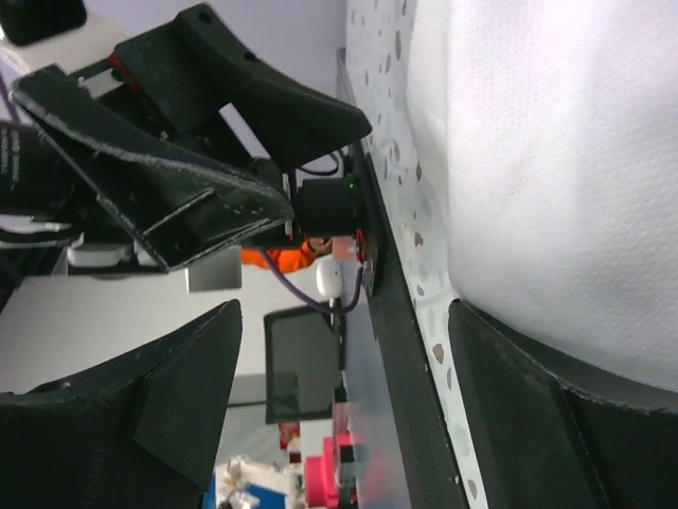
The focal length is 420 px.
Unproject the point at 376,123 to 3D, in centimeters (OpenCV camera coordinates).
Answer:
(2.6, -12.5, 37.8)

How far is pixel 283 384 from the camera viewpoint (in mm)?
1761

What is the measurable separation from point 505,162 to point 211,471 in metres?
0.115

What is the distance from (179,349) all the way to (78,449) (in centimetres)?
3.9

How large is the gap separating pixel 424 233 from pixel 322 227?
0.173 m

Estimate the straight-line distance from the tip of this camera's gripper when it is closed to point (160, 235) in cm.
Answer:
10.1

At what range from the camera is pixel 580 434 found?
0.066 m

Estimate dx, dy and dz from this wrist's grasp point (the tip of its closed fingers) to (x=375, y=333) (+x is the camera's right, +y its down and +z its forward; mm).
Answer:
(30, 56, 278)

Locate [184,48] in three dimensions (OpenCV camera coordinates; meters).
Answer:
(-0.089, -0.116, 0.225)

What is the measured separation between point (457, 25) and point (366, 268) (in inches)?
12.71

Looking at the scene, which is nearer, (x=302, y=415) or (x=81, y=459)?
(x=81, y=459)

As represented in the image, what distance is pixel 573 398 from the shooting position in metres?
0.069

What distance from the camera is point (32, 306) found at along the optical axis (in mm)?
2931

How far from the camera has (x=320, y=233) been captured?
42.4 cm

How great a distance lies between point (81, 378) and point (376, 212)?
0.317 meters

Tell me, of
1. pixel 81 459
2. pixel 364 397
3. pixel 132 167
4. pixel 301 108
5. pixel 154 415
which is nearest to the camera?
pixel 81 459

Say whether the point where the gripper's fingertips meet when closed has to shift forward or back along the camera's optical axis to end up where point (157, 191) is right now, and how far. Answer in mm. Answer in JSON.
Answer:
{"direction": "forward", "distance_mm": 40}

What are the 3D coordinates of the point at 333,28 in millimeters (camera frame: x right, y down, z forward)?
(-20, -325, 577)

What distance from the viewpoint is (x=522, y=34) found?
93 millimetres

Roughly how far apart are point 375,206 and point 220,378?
0.282 m

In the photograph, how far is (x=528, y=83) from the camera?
0.305 ft

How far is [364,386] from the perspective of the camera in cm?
55.3

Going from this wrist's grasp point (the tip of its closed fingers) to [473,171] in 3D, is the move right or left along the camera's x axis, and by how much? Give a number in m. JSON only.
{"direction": "right", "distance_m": 0.034}

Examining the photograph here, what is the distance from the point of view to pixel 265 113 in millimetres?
226

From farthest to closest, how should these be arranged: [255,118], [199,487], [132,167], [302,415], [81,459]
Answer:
[302,415], [255,118], [132,167], [199,487], [81,459]

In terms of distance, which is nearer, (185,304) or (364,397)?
(364,397)
